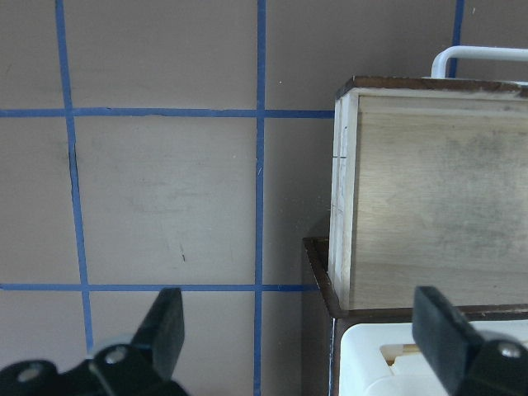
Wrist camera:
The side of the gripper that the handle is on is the right.
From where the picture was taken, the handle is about 13.3 inches away.
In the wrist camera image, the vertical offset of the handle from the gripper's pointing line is 5.0 inches up.
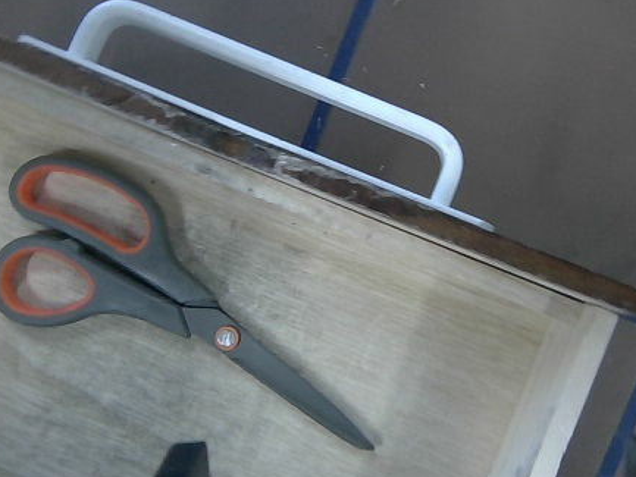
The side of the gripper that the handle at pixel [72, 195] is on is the left.
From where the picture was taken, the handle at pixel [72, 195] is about 12.2 inches away.
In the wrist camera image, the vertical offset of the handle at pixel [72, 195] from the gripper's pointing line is 1.8 inches up.
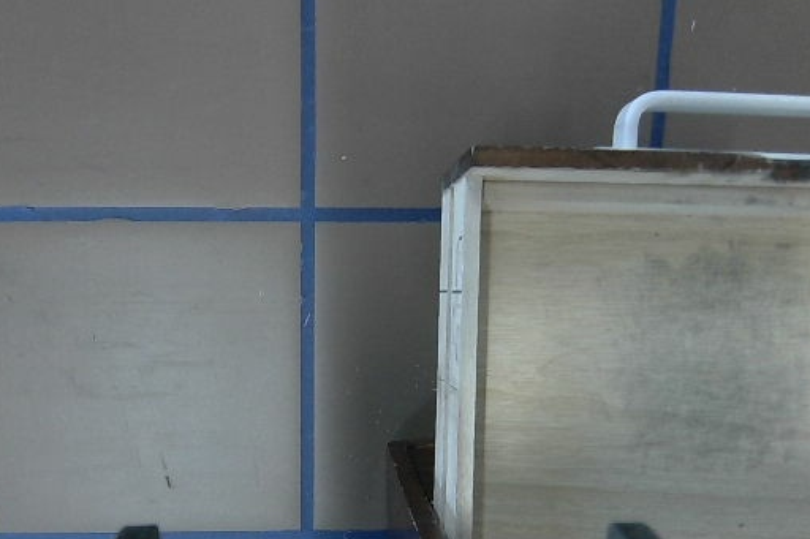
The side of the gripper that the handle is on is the right.
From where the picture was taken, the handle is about 14.3 inches away.
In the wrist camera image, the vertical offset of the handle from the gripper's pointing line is 4.6 inches up.
